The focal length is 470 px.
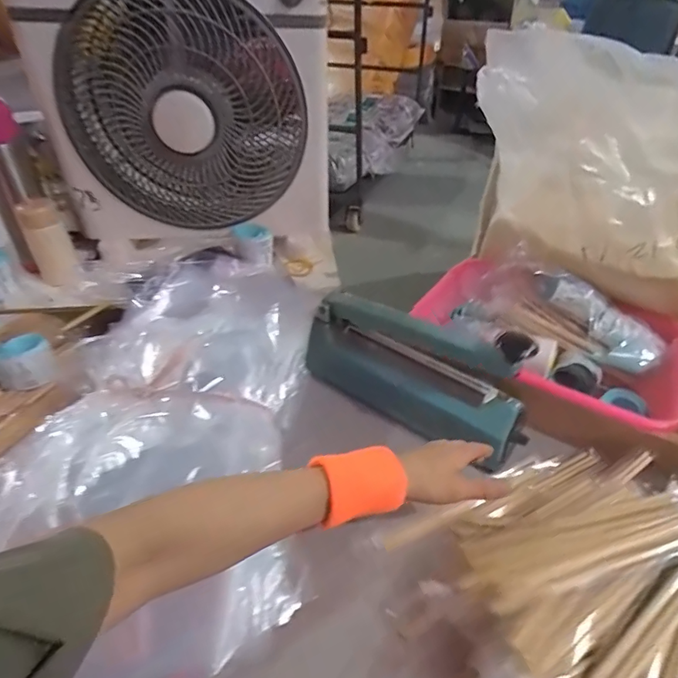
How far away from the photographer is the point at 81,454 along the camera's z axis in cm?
46.7

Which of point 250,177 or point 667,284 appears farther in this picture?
point 250,177

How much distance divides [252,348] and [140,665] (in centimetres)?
31.9

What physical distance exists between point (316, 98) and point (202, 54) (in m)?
0.16

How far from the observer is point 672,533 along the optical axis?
1.349 ft

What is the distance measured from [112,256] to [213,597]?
57.7 centimetres

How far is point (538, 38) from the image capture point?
801mm

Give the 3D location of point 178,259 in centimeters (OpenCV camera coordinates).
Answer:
(-23.3, -11.6, 69.2)

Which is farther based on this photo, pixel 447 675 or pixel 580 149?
pixel 580 149

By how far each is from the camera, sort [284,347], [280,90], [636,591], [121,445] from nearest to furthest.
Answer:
1. [636,591]
2. [121,445]
3. [284,347]
4. [280,90]

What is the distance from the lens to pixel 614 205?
0.60 m

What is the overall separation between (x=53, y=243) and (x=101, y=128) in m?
0.19

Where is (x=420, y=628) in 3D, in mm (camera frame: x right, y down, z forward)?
(74, 263, 429)

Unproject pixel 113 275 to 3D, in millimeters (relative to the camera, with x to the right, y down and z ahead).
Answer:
(-301, -86, 635)

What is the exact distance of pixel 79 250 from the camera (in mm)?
780

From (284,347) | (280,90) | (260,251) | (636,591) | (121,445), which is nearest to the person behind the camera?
(636,591)

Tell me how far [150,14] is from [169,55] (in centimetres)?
4.7

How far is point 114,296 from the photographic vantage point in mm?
654

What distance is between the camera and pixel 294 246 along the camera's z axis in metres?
0.77

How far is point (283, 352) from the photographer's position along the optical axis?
1.914 ft

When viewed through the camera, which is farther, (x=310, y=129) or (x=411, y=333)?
(x=310, y=129)

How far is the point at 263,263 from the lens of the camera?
739 mm

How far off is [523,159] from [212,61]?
0.46m
